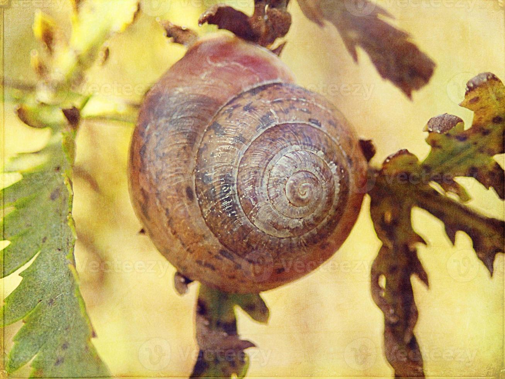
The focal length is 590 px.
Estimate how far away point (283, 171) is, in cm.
4.6
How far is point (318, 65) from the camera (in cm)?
5.3
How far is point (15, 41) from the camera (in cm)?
5.1
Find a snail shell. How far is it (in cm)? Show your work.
Pixel: (242, 169)
Edges: (185, 55), (296, 278)
Apparent span = √((296 − 185)² + (278 − 55)²) = 249 px
True span ≈ 2.0 cm
Depth = focal length × true span ÷ apparent span = 590 × 2.0 ÷ 249 = 4.7 cm
